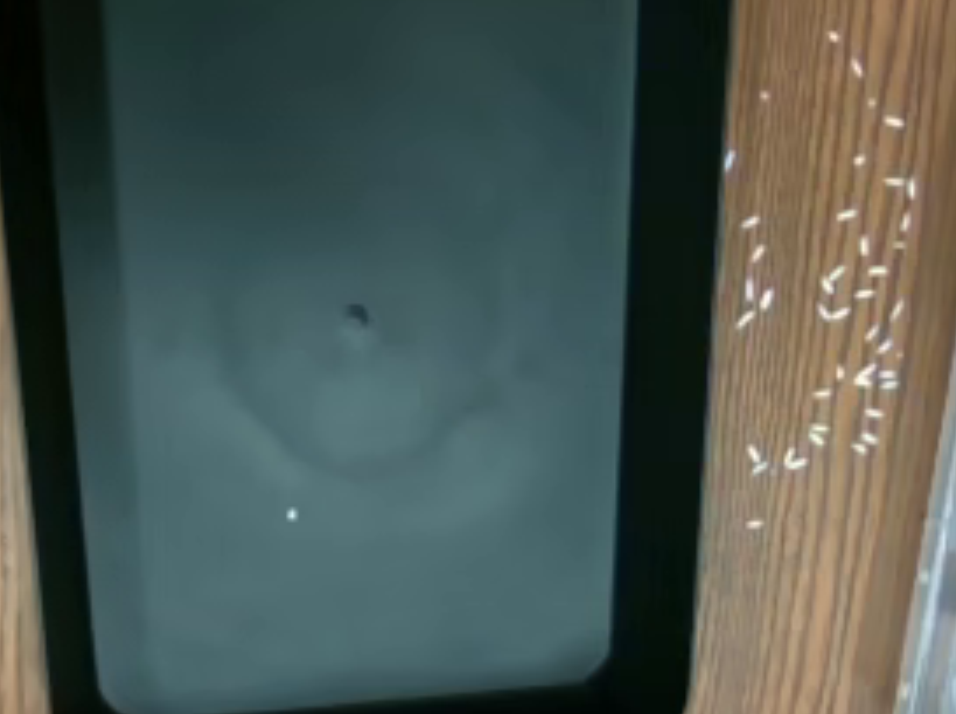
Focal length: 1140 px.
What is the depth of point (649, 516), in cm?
36.7
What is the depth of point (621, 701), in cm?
38.2
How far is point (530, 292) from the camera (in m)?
0.342
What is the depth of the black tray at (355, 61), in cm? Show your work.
True size ≈ 20.7 cm
Edge pixels: (15, 330), (709, 330)
Size in the image = 709 - 15 = 694 px
Depth = focal length * true size / size in the image = 1140 * 20.7 / 694 = 34.0 cm
